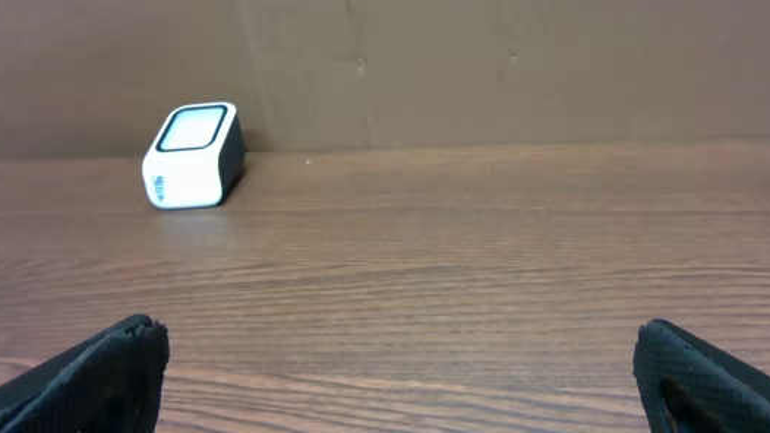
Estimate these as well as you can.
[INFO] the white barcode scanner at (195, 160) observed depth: 53.1 cm
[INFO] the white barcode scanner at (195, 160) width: 11.2 cm
